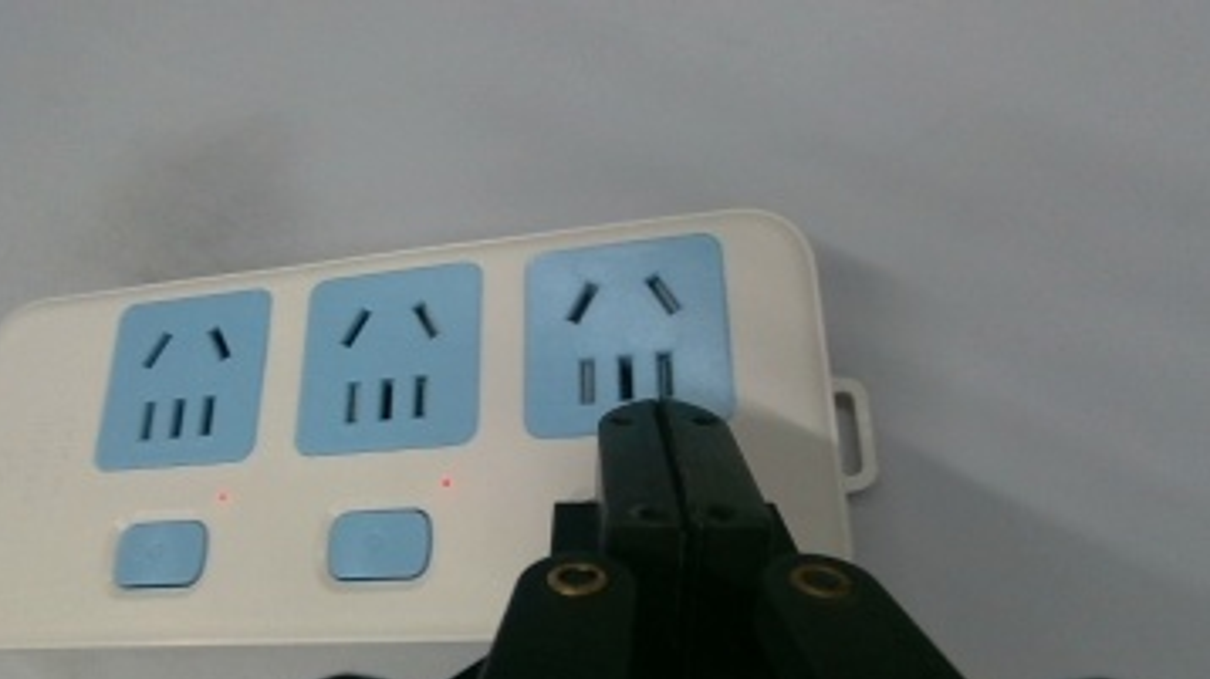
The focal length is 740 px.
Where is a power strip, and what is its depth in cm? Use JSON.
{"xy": [275, 454], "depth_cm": 12.8}
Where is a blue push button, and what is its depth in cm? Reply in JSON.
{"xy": [380, 542], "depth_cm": 11.9}
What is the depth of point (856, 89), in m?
0.158
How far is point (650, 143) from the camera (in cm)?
16.4
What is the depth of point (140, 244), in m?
0.188
